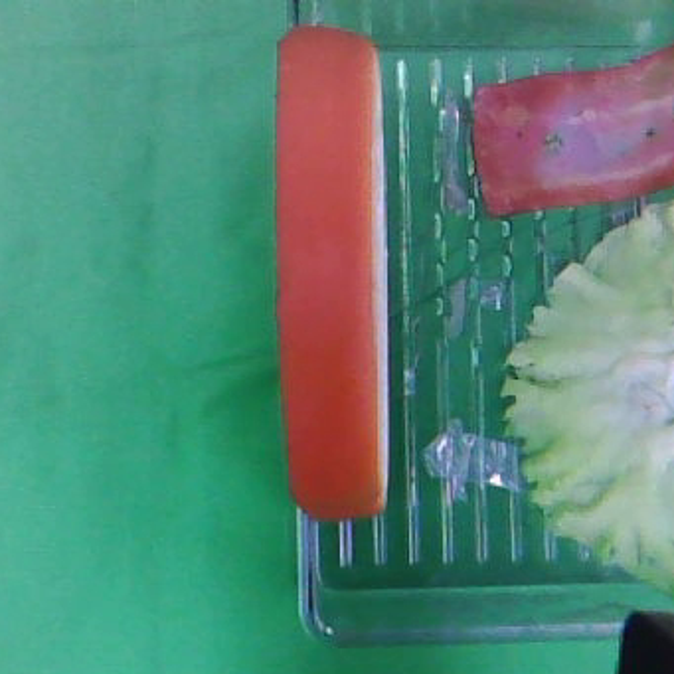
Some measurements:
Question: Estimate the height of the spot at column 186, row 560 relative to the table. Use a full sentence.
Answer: Relative to the table, the height of the spot at column 186, row 560 is 0.0 in.

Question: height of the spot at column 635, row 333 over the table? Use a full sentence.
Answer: Measured up from the table, the spot at column 635, row 333 is at 0.8 in.

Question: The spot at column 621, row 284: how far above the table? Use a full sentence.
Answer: The spot at column 621, row 284 is 0.6 in above the table.

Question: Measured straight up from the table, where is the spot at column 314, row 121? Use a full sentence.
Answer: Measured up from the table, the spot at column 314, row 121 is at 5.1 in.

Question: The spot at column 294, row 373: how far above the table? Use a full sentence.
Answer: Relative to the table, the height of the spot at column 294, row 373 is 5.1 in.

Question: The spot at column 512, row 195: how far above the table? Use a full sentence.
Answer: Measured up from the table, the spot at column 512, row 195 is at 0.0 in.

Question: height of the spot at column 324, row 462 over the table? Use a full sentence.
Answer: Measured up from the table, the spot at column 324, row 462 is at 4.8 in.

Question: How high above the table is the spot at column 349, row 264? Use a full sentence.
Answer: The spot at column 349, row 264 is 5.2 in above the table.

